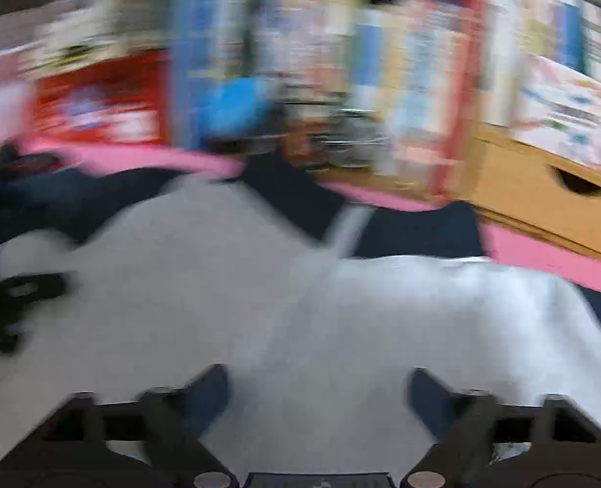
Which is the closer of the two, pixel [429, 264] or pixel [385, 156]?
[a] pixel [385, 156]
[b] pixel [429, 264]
b
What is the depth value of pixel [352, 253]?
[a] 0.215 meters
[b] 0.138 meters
a
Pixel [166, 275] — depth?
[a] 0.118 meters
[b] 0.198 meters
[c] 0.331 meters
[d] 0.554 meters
b
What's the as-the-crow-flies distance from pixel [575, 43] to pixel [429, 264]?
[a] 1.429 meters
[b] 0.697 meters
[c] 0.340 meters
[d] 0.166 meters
c
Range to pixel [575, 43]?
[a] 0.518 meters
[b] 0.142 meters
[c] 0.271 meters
c
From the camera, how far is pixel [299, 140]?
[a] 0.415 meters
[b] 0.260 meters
a
